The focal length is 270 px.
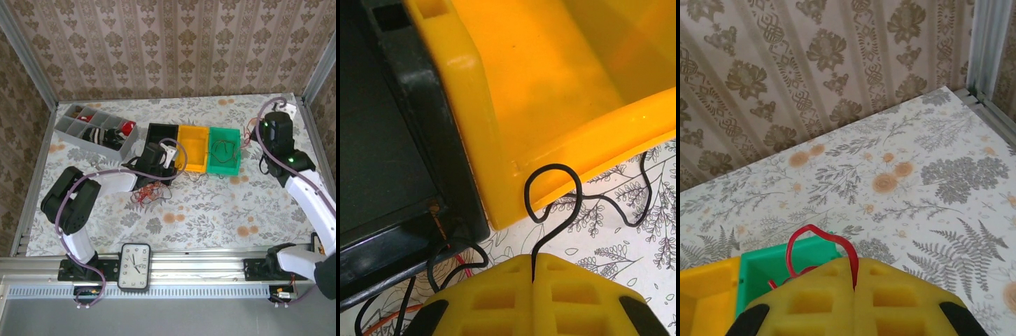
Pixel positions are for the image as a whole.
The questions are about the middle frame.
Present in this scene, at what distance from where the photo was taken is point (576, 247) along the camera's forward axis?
0.14 meters

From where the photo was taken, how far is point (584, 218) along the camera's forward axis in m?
0.14

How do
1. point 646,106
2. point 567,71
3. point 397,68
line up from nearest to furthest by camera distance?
point 397,68, point 646,106, point 567,71

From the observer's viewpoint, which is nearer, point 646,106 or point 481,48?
point 646,106

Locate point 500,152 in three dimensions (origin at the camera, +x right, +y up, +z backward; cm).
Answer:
(-0.2, 0.5, -8.2)

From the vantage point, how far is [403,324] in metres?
0.12

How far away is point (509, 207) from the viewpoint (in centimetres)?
9.8

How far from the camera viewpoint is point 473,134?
0.245 feet

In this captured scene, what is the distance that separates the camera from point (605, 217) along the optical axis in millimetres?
145

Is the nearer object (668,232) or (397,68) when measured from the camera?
(397,68)

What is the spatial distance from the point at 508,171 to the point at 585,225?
7.2 centimetres

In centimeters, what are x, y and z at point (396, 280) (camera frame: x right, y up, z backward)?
(-3.6, -3.6, -9.0)

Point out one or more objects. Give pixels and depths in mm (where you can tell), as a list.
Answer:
- black cable (553, 166)
- orange strand (392, 315)
- yellow bin (462, 106): 69 mm
- black bin (413, 98): 64 mm

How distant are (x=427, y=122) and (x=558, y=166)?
4.6 cm

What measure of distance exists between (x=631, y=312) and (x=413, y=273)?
0.227 feet

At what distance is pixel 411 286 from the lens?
11.9 centimetres

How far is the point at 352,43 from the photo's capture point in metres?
0.14

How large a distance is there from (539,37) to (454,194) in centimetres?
12.4
